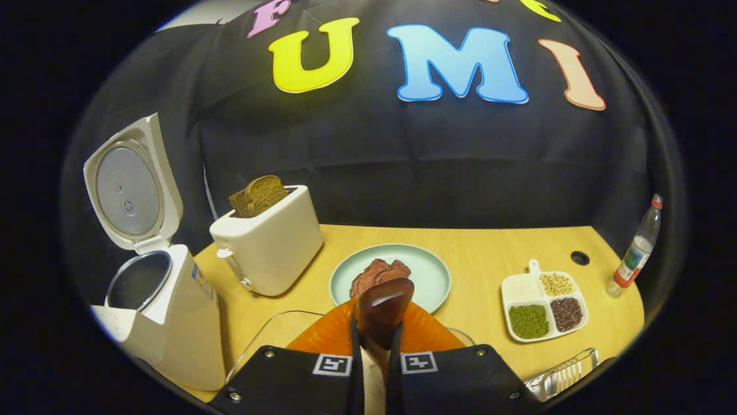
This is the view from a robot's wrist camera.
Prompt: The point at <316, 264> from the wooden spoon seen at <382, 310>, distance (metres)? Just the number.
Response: 0.369

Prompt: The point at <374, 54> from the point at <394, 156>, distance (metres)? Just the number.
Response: 0.338

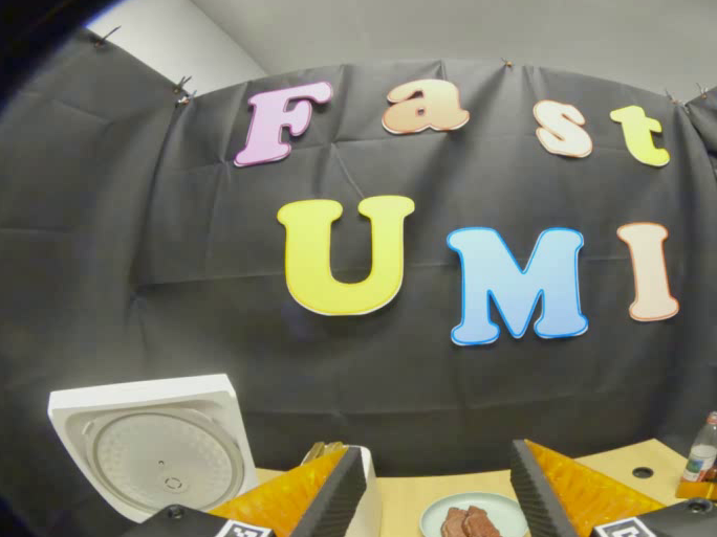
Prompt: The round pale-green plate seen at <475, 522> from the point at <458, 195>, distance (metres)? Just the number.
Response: 0.858

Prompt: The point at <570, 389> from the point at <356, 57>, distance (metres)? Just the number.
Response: 2.820

